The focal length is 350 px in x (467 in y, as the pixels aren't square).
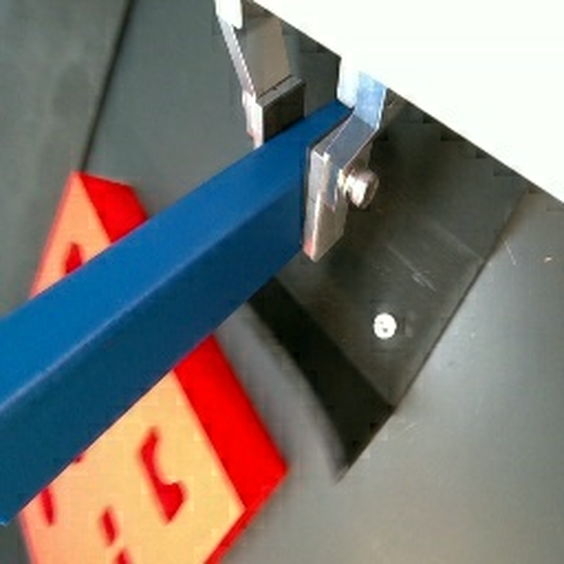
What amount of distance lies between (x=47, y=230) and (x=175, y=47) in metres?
0.205

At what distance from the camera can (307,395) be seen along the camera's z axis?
14.7 cm

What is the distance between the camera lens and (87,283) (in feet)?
0.317

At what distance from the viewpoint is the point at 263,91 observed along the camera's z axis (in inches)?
5.30

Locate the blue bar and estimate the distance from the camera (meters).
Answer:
(155, 276), 0.099 meters

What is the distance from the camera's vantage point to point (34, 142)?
12.94 inches

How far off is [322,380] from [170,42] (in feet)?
0.810

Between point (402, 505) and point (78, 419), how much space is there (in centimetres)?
16.4

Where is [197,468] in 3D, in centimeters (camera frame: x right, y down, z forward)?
(-4.5, 7.9, 19.6)

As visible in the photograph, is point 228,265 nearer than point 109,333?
No

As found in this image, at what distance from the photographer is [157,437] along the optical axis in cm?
23.1

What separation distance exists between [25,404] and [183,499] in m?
0.166

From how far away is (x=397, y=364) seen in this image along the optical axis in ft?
0.585

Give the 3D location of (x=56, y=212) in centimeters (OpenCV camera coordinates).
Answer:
(-22.8, -5.6, 35.5)

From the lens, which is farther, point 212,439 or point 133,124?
point 133,124

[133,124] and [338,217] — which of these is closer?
[338,217]

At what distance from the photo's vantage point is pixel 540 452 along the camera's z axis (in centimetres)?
15.2

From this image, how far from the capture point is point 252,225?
0.117 meters
